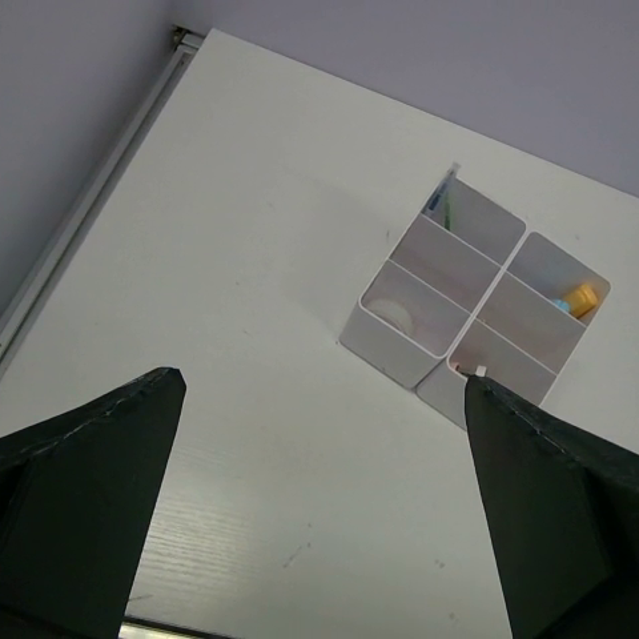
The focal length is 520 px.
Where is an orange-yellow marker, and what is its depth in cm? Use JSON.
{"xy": [578, 296], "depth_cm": 49.6}
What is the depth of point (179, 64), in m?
0.683
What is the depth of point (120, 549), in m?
0.112
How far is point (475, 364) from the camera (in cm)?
51.4
